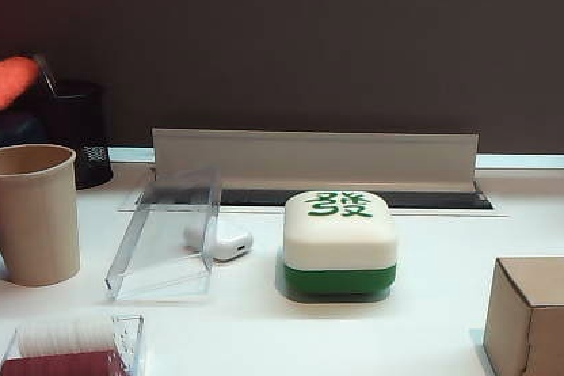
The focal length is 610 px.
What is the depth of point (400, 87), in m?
0.714
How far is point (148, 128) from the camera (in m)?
0.731
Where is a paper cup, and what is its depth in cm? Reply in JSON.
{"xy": [26, 186], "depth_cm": 43.7}
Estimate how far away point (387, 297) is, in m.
0.477
